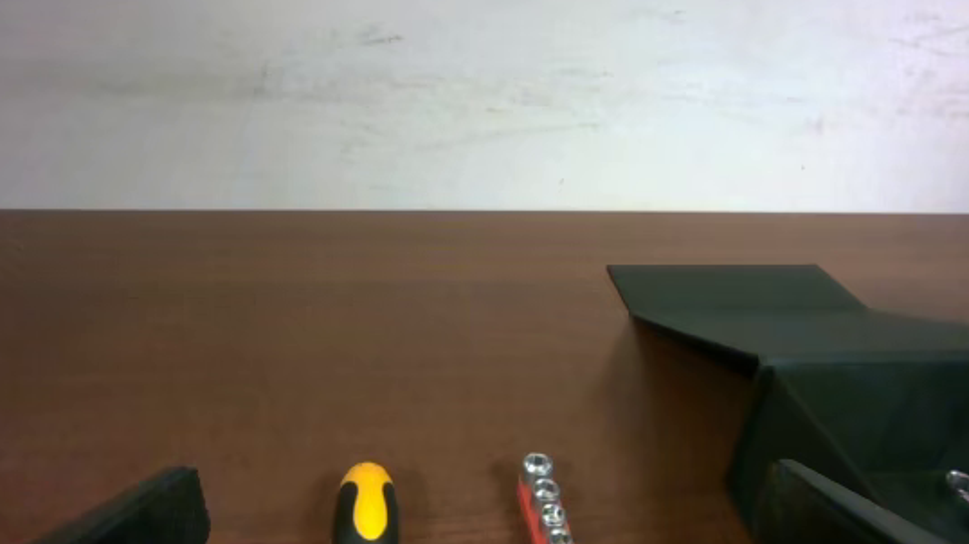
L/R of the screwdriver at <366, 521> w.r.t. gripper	left
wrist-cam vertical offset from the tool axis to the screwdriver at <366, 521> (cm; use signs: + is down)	13
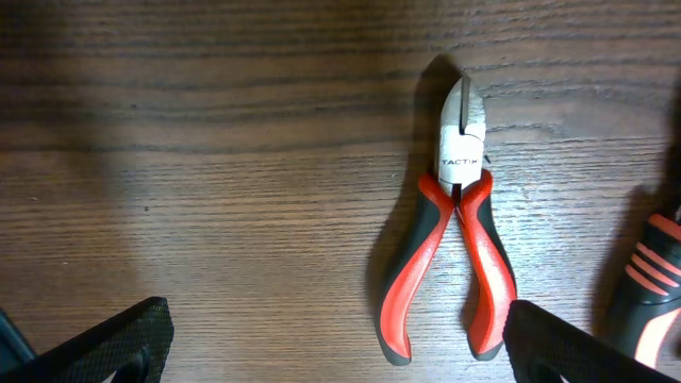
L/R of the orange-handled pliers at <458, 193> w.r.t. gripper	right
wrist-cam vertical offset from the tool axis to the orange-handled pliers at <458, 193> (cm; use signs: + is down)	-3
